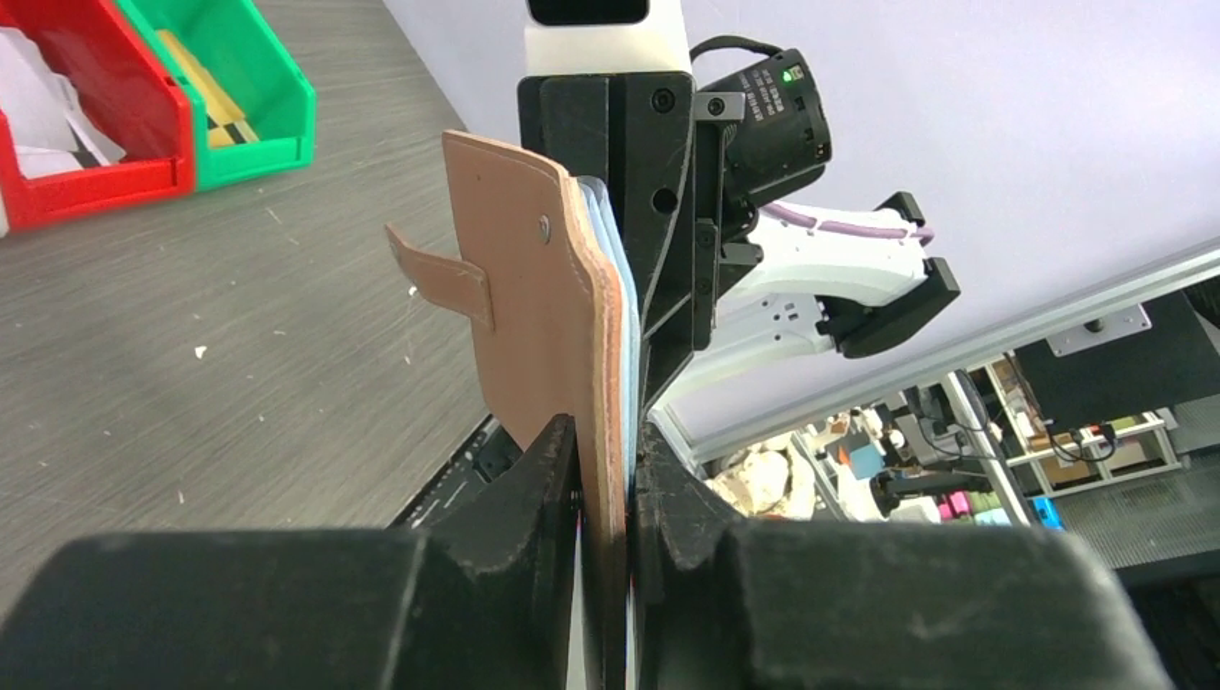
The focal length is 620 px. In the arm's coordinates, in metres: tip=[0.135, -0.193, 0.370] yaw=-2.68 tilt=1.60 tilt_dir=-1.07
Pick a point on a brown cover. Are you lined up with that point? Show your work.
Brown cover: at (531, 281)
Going straight down, the gripper lands at: (61, 680)
Offset right in the image ≈ -0.029 m (measured in the arm's xy plane; from this camera angle, the point appears right of the landing spot)
Offset up in the image ≈ 0.025 m
Image right, in the arm's axes = (cos(yaw), sin(yaw)) = (cos(-2.68), sin(-2.68)) = (-0.895, -0.445)
Image up, in the arm's axes = (-sin(yaw), cos(yaw)) = (0.445, -0.895)
Move = offset right × image right + offset up × image up = -0.029 × (-0.895, -0.445) + 0.025 × (0.445, -0.895) = (0.037, -0.009) m
New position = tip + move = (0.135, -0.193) + (0.037, -0.009) = (0.172, -0.202) m
Distance to move = √(0.037² + (-0.009)²) = 0.038 m
Lined up (within 0.02 m)? 0.038 ≥ 0.02, so no
